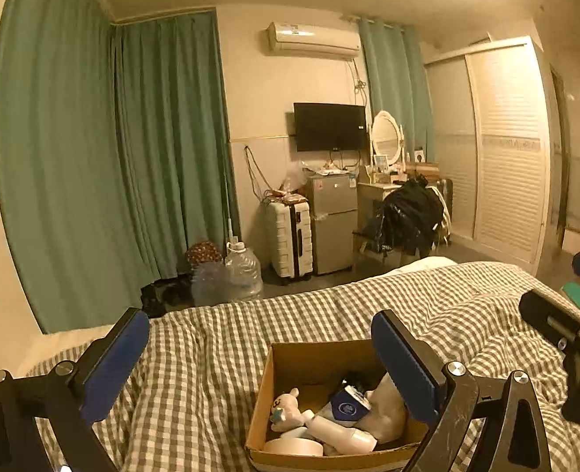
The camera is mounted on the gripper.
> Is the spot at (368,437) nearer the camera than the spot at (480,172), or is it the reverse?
The spot at (368,437)
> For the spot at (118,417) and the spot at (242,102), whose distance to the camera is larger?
The spot at (242,102)
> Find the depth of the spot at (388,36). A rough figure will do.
7 feet
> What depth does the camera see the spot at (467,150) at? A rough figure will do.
7 feet
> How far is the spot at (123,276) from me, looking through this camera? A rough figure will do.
5 feet
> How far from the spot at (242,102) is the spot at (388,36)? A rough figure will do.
6 feet
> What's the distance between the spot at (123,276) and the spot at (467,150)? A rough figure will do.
11 feet
